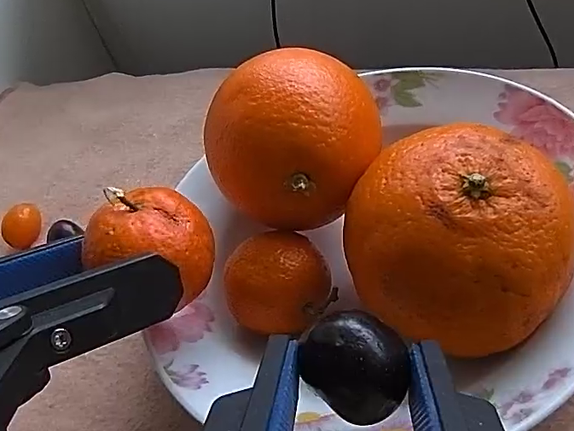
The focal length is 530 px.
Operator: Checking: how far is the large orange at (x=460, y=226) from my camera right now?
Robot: approximately 134 millimetres
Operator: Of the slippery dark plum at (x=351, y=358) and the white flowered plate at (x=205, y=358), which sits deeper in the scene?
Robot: the white flowered plate
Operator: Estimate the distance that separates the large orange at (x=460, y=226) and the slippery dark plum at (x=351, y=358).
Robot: approximately 47 millimetres
